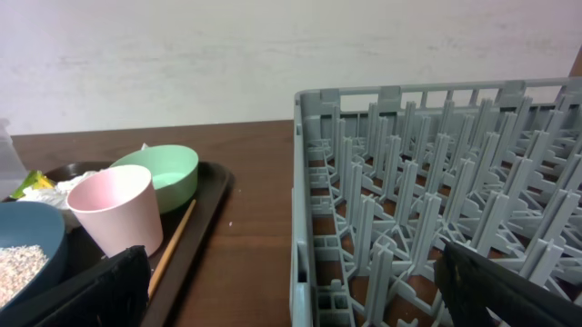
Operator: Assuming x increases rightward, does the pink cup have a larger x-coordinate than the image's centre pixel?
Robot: no
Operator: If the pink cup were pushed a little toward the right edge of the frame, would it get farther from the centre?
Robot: no
